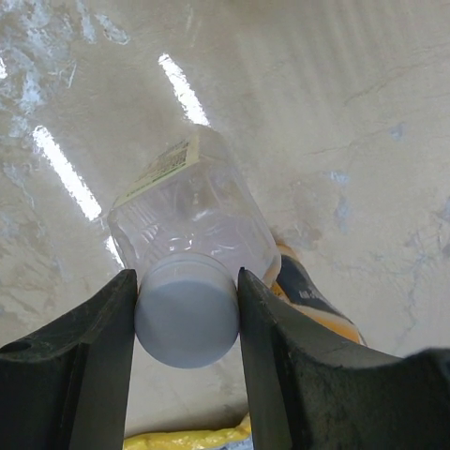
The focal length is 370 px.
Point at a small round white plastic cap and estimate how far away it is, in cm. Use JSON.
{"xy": [187, 307], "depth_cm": 13.3}
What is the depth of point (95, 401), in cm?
8.1
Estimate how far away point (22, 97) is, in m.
0.319
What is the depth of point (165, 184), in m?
0.192
